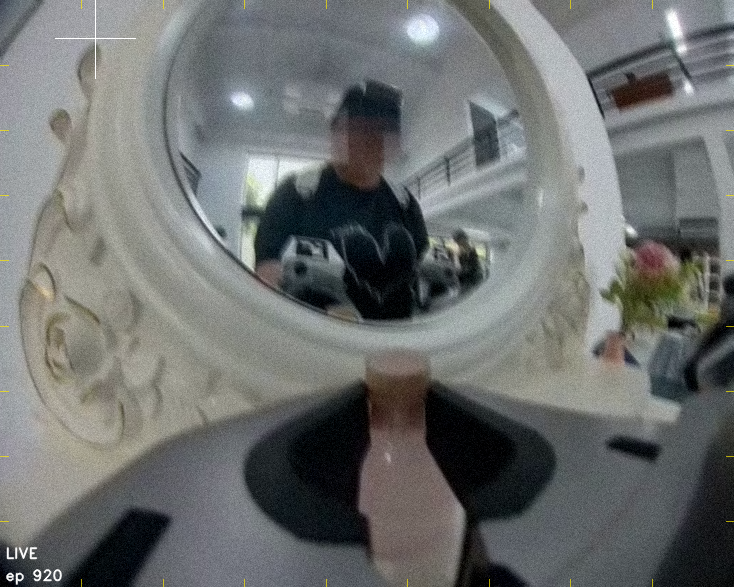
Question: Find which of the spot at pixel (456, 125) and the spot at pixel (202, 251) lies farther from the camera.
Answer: That would be the spot at pixel (456, 125).

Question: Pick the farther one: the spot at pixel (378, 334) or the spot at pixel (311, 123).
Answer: The spot at pixel (311, 123), it's more distant.

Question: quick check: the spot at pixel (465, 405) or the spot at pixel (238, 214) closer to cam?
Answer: That would be the spot at pixel (465, 405).

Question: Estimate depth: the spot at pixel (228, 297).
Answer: Roughly 10.4 cm.

